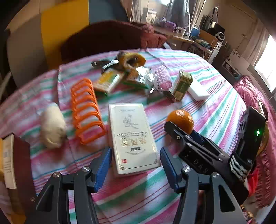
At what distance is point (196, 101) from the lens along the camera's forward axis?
0.269 meters

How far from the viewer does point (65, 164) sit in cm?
13.9

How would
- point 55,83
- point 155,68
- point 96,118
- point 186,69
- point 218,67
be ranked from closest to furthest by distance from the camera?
point 96,118 → point 55,83 → point 155,68 → point 186,69 → point 218,67

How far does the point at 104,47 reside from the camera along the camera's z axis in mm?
458

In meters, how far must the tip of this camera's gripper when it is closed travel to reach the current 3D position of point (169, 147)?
0.081

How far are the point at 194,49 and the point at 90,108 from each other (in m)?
1.847

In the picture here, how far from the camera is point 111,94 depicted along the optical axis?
0.229 meters

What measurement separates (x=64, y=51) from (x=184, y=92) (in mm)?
795

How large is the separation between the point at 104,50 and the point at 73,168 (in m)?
0.568

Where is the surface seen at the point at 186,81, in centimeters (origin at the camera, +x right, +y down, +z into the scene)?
(11.4, -8.6, 20.7)

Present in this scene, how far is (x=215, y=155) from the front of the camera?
0.106 m

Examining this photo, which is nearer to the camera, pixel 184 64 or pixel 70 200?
pixel 70 200

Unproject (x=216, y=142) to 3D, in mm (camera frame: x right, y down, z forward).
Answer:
(203, 54, 203)

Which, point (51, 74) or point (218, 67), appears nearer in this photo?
point (51, 74)

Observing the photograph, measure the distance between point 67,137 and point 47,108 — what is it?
0.217ft

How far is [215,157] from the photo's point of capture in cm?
10.4

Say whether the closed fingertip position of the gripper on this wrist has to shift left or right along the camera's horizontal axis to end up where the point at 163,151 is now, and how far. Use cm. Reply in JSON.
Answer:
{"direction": "right", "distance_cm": 2.9}

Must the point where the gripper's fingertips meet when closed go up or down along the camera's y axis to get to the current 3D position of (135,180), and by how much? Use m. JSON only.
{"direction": "down", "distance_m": 0.056}

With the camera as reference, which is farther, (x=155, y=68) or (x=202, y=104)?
(x=155, y=68)

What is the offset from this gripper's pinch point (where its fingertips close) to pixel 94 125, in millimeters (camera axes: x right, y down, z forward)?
(-61, -28, 20)

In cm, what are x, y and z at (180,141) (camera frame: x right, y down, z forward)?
(6.4, 3.0, 14.2)

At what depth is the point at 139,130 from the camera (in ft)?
0.405

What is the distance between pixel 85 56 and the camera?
484 mm

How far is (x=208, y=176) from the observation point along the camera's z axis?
0.065 m

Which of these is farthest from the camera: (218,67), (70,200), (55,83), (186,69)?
(218,67)

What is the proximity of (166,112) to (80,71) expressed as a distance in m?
0.263

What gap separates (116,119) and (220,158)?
0.494 feet
